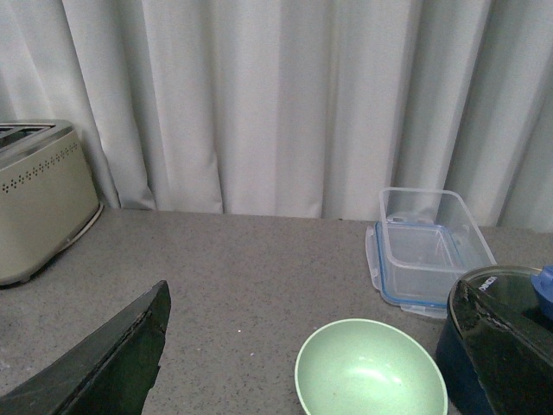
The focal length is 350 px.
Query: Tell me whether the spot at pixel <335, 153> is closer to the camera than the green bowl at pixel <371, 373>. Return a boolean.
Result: False
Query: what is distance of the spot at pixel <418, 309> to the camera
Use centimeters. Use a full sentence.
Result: From where the picture was taken, the spot at pixel <418, 309> is about 44cm away.
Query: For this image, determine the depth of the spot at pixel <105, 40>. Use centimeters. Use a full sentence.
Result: From where the picture was taken, the spot at pixel <105, 40> is about 50cm away.
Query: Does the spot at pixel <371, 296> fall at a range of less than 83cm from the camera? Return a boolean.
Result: True
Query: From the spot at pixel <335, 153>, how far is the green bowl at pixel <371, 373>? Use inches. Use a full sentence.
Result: The 3D distance between the spot at pixel <335, 153> and the green bowl at pixel <371, 373> comes to 14in.
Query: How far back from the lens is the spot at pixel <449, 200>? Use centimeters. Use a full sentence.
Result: The camera sees the spot at pixel <449, 200> at a depth of 57cm.
